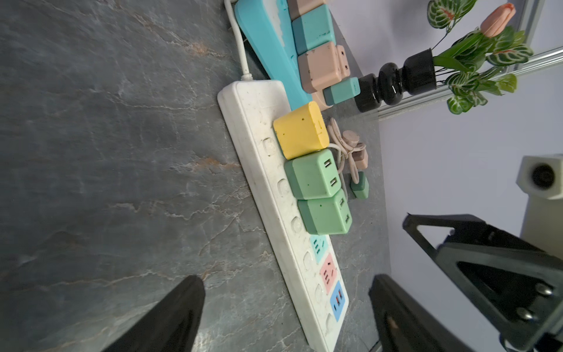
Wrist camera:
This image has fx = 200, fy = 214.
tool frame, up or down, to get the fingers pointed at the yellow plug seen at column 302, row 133 In the gripper frame, the vertical direction toward the yellow plug seen at column 302, row 133 is up.
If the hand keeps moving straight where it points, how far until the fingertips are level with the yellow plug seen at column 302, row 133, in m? About 0.118 m, forward only.
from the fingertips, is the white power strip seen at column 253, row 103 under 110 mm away no
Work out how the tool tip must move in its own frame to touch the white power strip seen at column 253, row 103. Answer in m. The gripper should go 0.029 m left, 0.059 m up and 0.131 m forward.
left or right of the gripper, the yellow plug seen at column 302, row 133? I'd say right.
